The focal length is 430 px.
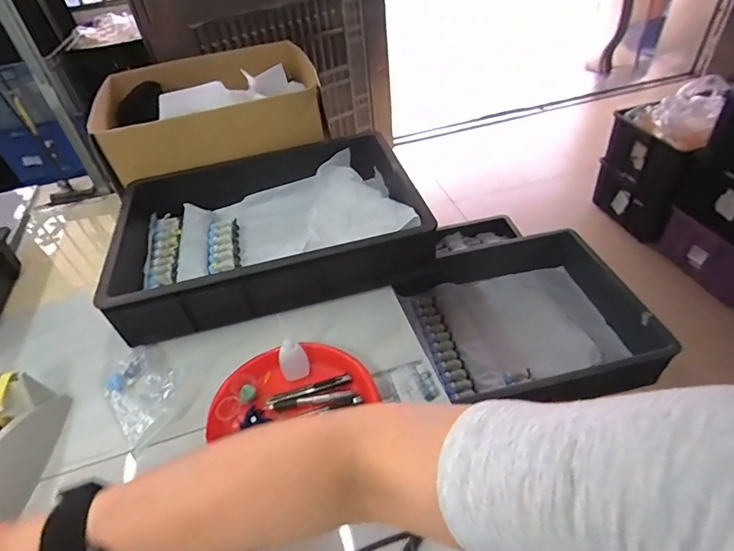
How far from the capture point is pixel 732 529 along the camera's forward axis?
0.135 meters

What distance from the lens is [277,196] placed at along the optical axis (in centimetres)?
99.4

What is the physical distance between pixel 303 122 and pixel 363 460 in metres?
0.919

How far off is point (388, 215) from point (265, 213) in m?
0.309

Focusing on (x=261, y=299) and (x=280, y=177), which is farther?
(x=280, y=177)

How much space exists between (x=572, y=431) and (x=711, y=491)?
0.166ft

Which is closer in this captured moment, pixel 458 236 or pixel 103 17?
pixel 458 236

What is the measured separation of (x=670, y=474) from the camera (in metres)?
0.150

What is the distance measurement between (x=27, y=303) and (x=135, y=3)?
4.201 feet

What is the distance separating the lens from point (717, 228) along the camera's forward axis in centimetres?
156.0

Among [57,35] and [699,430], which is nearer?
[699,430]

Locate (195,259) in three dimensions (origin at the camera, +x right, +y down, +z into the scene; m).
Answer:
(-0.355, -0.033, 0.899)

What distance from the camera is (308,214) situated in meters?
0.939

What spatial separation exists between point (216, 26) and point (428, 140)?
135.8cm

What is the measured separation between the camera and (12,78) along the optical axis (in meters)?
1.546

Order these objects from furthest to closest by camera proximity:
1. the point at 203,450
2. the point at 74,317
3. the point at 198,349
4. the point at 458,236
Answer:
the point at 458,236, the point at 74,317, the point at 198,349, the point at 203,450

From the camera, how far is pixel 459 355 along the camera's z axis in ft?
3.303

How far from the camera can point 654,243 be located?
1.930m

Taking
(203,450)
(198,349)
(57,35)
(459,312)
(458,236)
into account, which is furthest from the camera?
(57,35)

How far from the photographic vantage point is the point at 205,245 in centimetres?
92.9

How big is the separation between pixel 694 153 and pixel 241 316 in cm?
173.4

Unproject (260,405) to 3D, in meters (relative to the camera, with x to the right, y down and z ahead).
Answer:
(-0.164, 0.201, 0.673)

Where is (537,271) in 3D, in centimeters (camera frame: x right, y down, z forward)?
(44.7, -1.0, 114.1)
